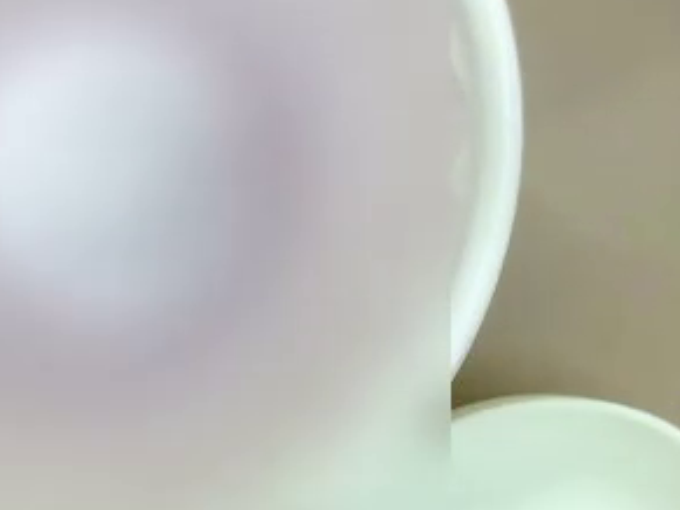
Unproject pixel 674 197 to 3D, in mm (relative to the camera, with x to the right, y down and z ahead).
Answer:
(81, -16, 195)

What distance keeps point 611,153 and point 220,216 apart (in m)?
0.095

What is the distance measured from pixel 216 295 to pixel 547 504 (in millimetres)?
76

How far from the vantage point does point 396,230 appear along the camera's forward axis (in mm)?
158

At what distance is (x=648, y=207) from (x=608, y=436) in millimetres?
67

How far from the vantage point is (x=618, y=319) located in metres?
0.194

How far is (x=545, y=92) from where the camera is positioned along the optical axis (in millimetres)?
187

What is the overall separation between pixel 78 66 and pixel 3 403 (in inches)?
2.47

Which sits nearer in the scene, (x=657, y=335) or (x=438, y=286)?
(x=438, y=286)

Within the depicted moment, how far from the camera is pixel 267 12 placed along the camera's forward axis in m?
0.153

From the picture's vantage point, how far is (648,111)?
0.193 metres

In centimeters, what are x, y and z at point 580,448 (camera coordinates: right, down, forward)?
(4.6, 3.5, 15.2)

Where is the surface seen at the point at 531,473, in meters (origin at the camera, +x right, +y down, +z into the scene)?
(0.037, 0.041, 0.156)

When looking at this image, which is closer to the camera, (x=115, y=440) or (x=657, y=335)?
(x=115, y=440)

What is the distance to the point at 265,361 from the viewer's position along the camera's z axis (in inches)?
6.06

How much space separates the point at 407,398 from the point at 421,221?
0.110 feet

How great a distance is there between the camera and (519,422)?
15.1cm

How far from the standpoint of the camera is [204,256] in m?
0.152

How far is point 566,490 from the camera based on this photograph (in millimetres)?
157
